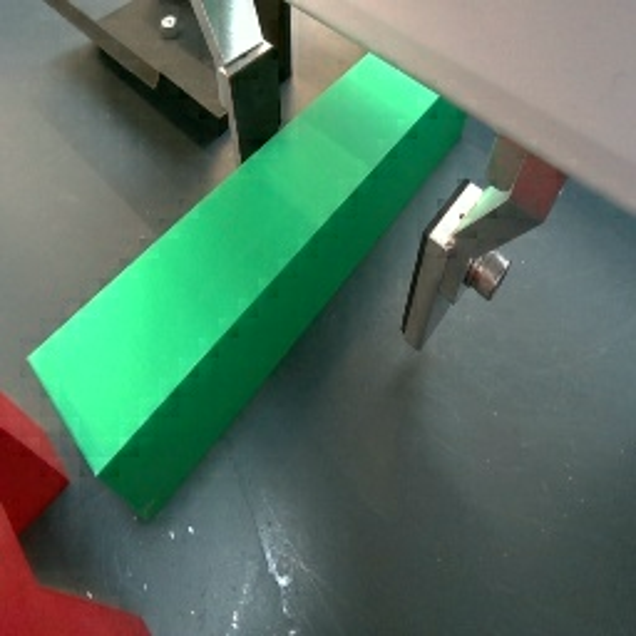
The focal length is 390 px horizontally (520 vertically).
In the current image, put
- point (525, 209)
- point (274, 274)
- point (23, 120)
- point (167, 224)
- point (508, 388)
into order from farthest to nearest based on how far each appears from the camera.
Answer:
1. point (23, 120)
2. point (167, 224)
3. point (508, 388)
4. point (274, 274)
5. point (525, 209)

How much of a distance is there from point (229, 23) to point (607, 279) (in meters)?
0.175

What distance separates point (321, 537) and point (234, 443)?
3.8 centimetres

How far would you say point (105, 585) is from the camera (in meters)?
0.115

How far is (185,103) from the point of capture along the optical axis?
0.605 ft

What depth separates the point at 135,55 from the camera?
0.559 ft

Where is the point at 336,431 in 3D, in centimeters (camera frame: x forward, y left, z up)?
(13.6, -0.9, -3.0)

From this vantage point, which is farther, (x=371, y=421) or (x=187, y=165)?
(x=187, y=165)

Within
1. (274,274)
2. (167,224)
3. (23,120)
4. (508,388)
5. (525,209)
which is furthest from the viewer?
(23,120)

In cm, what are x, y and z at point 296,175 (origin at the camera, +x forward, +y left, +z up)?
(13.8, 0.5, 3.8)

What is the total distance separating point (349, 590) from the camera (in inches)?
4.50

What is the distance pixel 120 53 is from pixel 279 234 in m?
0.115

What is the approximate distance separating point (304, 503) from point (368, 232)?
0.084 meters

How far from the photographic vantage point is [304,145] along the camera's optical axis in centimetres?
14.5

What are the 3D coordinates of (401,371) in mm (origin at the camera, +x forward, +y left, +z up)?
(145, -34, -15)

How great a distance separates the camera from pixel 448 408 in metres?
0.139

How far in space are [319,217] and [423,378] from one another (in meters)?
0.059

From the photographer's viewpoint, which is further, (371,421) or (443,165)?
(443,165)

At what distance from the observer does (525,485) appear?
5.01 inches

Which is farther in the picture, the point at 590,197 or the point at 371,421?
the point at 590,197

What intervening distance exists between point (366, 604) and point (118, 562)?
0.249ft

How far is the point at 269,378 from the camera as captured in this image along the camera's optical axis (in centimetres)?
14.4

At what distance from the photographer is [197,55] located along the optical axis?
228mm
